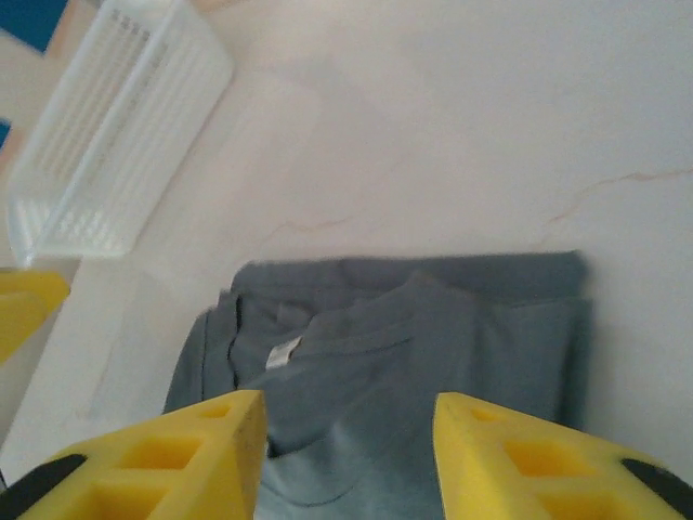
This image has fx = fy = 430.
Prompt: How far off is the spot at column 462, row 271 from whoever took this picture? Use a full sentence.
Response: In camera coordinates, the spot at column 462, row 271 has a depth of 25.2 centimeters.

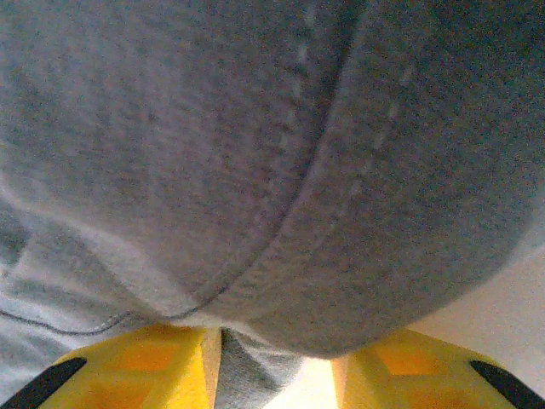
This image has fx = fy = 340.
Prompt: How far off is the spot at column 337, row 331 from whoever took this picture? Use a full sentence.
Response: In camera coordinates, the spot at column 337, row 331 has a depth of 6.6 centimeters.

